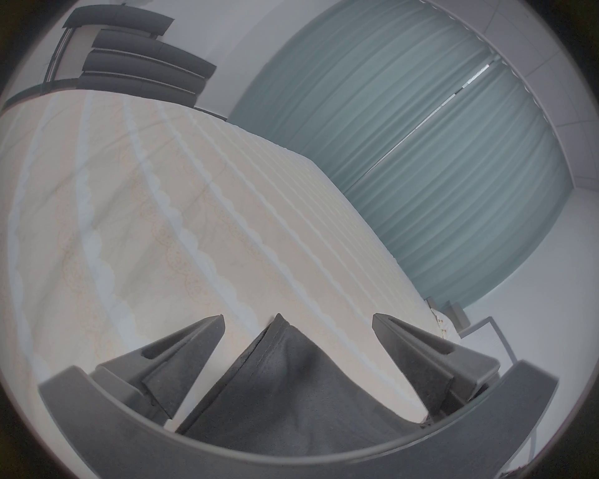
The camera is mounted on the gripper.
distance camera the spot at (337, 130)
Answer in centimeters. 119.7 cm.
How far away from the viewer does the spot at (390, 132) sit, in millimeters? 1035 mm.
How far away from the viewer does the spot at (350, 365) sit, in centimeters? 16.1 cm.
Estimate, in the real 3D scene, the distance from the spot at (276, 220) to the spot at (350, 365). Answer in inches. 8.9 in.
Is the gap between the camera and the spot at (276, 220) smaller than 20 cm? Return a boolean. False
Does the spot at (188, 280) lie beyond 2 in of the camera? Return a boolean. True
